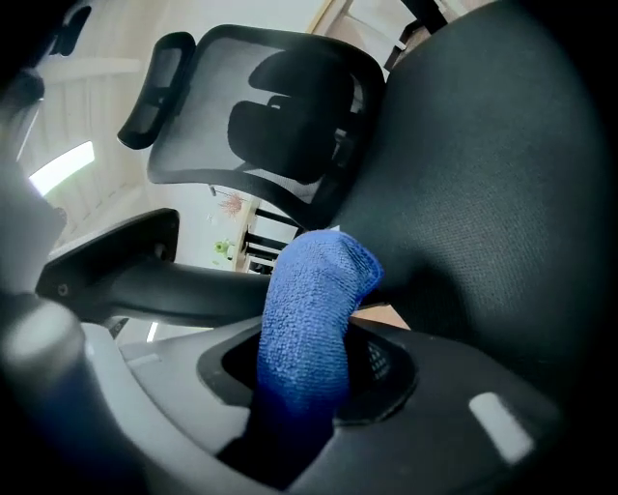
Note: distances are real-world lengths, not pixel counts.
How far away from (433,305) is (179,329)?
4456 mm

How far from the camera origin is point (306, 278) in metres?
0.076

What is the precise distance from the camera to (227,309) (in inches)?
3.56

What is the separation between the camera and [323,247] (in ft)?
0.296

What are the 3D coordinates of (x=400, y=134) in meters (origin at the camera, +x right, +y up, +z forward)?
(0.158, 0.180, 0.183)

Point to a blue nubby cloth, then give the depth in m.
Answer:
(316,290), 0.071 m

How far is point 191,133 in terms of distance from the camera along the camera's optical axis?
0.814ft

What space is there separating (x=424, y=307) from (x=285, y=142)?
0.339 m

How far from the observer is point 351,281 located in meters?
0.083

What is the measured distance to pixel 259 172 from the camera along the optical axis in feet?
0.895

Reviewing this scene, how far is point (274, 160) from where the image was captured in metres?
0.269

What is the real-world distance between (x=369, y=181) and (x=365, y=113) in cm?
18.6

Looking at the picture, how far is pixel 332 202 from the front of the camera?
32.2 cm

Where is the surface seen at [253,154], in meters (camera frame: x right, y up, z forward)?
(-0.106, 0.184, 0.264)

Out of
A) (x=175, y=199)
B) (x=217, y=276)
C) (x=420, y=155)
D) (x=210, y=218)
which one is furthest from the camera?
(x=175, y=199)

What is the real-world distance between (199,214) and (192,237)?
620mm

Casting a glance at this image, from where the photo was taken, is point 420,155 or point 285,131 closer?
point 420,155

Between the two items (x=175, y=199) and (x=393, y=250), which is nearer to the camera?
(x=393, y=250)
